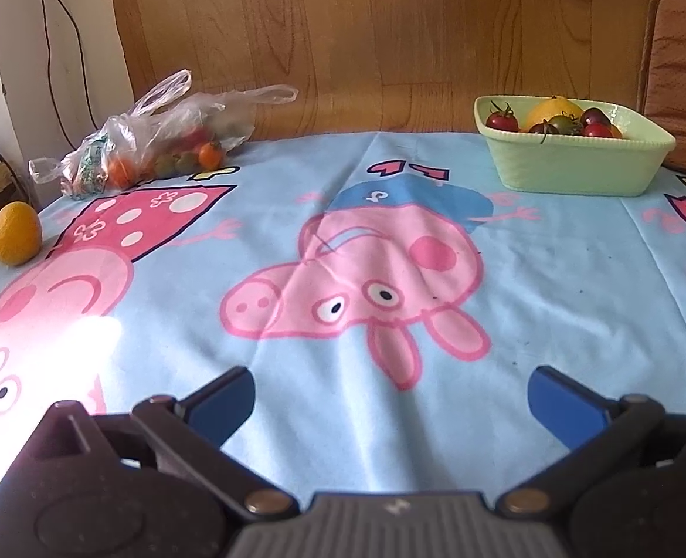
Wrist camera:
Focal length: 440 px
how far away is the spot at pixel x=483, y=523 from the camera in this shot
Estimated at 0.055 m.
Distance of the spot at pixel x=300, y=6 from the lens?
It's 0.475 m away.
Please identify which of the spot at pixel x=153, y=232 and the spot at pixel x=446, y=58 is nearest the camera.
The spot at pixel x=153, y=232 is nearer the lens.
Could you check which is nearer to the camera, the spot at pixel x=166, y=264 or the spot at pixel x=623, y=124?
Going with the spot at pixel x=166, y=264.
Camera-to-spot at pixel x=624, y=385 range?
About 0.165 m from the camera.
